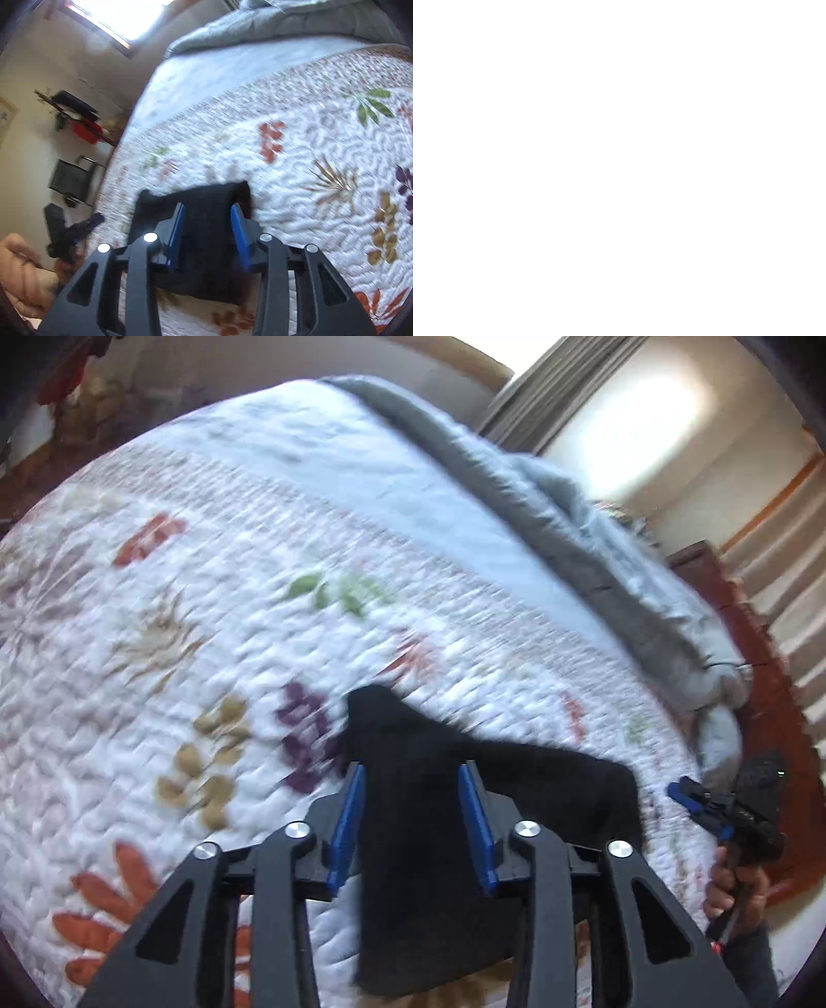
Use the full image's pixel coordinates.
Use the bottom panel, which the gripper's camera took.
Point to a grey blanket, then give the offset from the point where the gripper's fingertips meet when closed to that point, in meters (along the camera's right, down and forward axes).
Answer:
(593, 543), offset (0.511, -0.439, 0.588)

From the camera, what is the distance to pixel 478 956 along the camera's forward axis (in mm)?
159

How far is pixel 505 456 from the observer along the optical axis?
92.6 centimetres

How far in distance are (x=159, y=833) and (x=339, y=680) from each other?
19.1cm

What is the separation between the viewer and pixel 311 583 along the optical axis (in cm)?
30.9

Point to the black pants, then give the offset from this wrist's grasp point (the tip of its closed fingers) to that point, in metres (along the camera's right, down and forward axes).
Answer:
[439, 832], offset (0.019, 0.064, 0.070)

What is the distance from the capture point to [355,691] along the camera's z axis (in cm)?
23.8

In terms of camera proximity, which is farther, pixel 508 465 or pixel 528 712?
pixel 508 465

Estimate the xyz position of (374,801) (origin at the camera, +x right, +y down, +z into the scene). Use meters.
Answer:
(-0.025, 0.073, 0.196)

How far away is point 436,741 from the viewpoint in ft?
0.771

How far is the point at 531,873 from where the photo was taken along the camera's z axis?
61 mm

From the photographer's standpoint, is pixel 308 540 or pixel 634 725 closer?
pixel 308 540

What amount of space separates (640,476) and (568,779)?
85.21 inches

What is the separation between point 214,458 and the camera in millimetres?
331

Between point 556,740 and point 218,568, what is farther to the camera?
point 556,740

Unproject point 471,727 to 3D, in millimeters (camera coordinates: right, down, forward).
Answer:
(61, 41, 322)

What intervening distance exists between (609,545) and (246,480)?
0.935 meters

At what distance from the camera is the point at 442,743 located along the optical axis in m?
0.236

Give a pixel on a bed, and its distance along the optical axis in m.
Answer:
(207, 626), 0.221 m

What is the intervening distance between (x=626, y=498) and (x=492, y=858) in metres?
2.325
